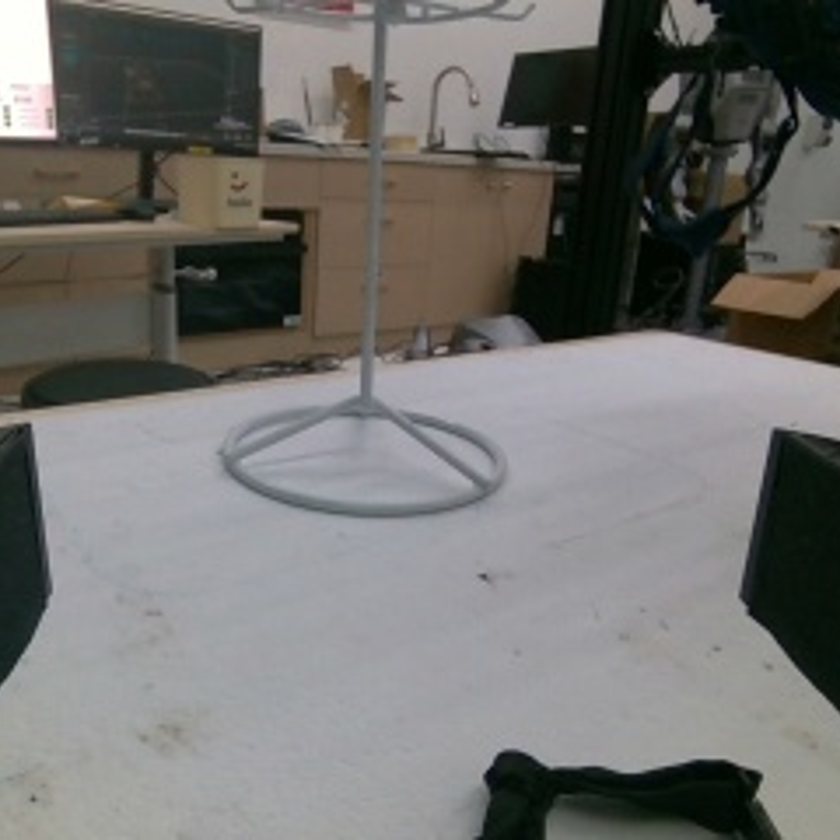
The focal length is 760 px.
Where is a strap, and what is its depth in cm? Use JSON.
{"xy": [701, 792], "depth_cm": 16.5}
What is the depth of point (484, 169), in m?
3.28
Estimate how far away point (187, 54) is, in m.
1.86
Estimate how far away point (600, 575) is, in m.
0.27
